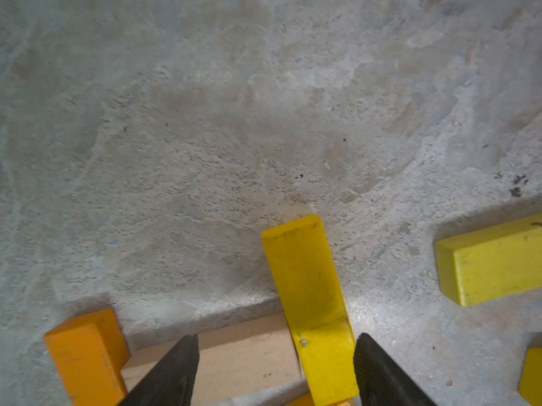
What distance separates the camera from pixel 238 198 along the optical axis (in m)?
0.115

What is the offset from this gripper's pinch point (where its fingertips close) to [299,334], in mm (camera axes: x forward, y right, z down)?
(15, 12, 5)

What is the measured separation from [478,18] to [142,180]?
17.3 centimetres

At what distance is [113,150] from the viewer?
0.373 ft

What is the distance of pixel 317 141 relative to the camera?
0.365 feet

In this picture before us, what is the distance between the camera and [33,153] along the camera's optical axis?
0.376 ft

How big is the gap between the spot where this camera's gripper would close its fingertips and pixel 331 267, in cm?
3.8

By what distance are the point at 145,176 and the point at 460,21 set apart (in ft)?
0.532

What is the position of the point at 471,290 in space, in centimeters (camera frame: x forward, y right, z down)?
(10.5, 9.6, 3.9)

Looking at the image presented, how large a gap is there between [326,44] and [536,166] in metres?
0.119

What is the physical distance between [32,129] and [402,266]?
0.196 m

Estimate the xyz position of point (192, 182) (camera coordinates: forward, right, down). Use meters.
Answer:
(0.115, -0.039, -0.009)

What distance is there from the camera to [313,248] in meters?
0.102

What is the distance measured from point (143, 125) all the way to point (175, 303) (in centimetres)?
8.7

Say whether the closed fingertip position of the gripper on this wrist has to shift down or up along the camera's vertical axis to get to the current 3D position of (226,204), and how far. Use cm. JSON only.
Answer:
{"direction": "up", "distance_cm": 5.3}

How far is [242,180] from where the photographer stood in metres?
0.114

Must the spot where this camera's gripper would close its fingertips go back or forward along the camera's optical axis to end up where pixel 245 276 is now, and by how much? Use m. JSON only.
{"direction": "forward", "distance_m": 0.027}

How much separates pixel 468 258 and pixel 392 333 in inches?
2.14

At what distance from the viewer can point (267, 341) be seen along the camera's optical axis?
11.0cm

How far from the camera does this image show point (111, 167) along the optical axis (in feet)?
0.376

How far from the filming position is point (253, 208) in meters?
0.116

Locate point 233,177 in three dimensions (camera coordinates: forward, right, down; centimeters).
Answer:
(11.4, -1.9, -1.2)
